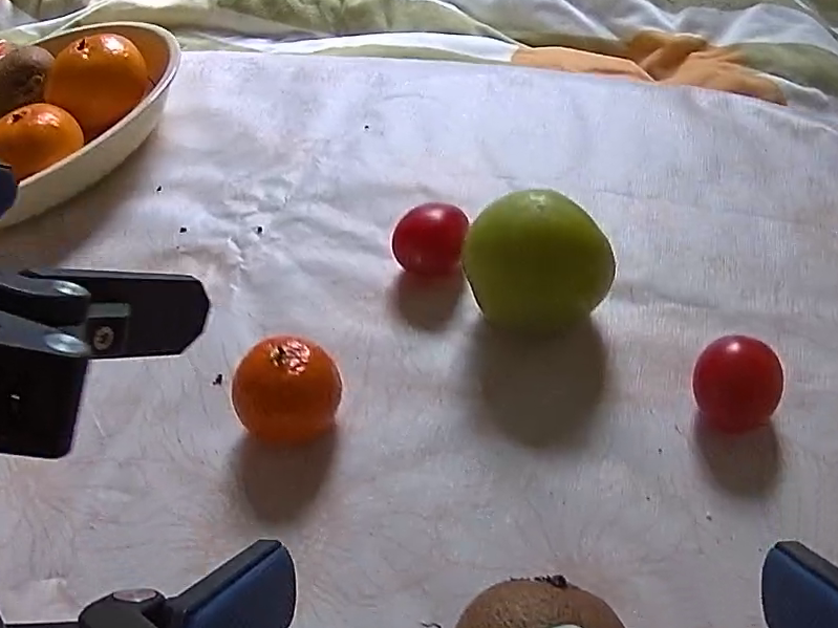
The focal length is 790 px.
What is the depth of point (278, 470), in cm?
26.1
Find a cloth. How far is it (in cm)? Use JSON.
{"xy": [617, 120], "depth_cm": 40.5}
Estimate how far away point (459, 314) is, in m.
0.31
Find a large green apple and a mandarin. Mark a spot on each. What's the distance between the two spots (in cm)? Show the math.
Large green apple: at (538, 261), depth ≈ 27.7 cm
Mandarin: at (286, 389), depth ≈ 25.7 cm
Difference across the image ≈ 9.7 cm
Depth difference = 27.7 - 25.7 = 2.0 cm
Total distance = √(difference across the image² + depth difference²) = √(9.7² + 2.0²) = 9.9 cm
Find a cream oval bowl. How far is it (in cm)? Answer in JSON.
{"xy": [145, 125], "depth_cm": 37.1}
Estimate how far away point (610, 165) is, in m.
0.38
